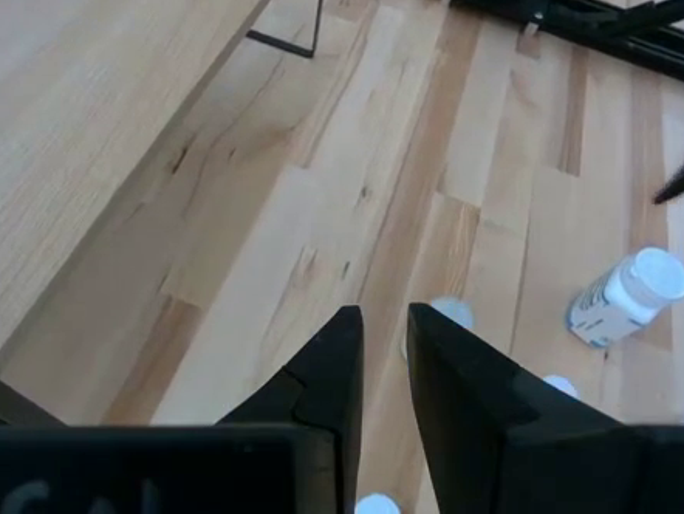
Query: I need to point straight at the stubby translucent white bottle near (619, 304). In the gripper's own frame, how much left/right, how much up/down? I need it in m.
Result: Move 0.186m to the right and 0.105m down.
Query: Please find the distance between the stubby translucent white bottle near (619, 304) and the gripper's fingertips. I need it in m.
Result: 0.303m in a straight line.
